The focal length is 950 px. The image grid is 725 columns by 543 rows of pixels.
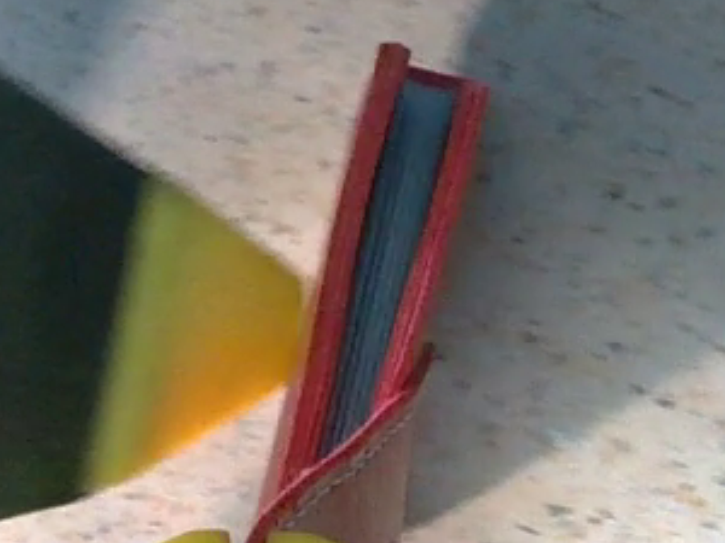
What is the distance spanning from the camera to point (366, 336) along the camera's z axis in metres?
0.18

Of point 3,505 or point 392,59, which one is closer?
point 3,505

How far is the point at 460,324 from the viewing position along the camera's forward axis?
0.20m

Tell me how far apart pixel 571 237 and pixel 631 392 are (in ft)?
0.10

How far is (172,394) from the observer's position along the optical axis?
10.3 cm

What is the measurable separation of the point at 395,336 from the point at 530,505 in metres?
0.04

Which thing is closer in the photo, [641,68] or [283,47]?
[641,68]

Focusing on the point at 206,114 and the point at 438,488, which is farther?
the point at 206,114

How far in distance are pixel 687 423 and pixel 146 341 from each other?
11.1cm

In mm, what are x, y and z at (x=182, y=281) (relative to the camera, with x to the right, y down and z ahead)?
(-19, 1, 101)

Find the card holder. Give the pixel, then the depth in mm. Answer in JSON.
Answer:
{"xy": [366, 302], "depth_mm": 182}

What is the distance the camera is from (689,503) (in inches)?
6.89

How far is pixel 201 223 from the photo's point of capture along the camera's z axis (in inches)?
3.99

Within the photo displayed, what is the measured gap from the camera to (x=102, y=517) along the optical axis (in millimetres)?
255

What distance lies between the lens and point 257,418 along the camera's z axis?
225 mm

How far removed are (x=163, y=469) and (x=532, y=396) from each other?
0.10 metres

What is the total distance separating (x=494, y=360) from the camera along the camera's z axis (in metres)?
0.19

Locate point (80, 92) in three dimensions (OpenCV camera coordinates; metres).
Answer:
(-0.078, -0.050, 0.254)
